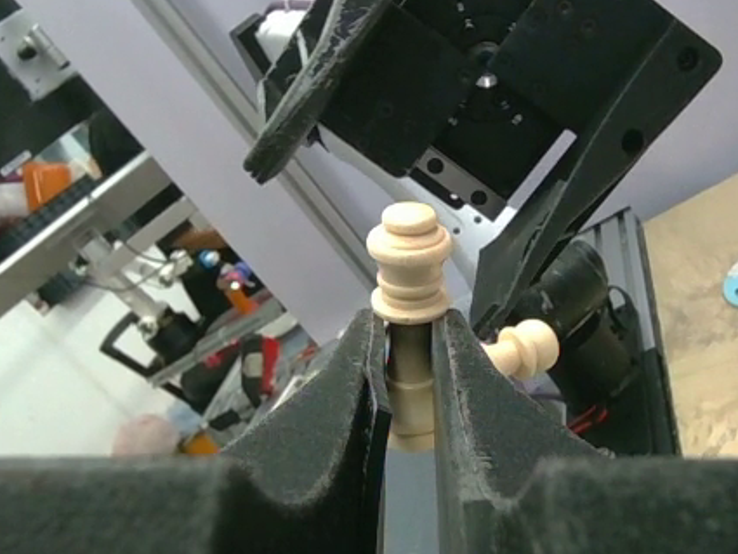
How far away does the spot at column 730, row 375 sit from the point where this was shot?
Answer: Roughly 21.1 in.
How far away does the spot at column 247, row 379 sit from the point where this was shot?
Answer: Roughly 43.8 in.
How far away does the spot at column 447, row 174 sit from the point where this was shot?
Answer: Roughly 10.7 in.
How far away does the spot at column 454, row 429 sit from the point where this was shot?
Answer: Roughly 3.4 in.
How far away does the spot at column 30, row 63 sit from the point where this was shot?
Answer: Roughly 45.8 in.
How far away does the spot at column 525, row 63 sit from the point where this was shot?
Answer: Roughly 9.7 in.
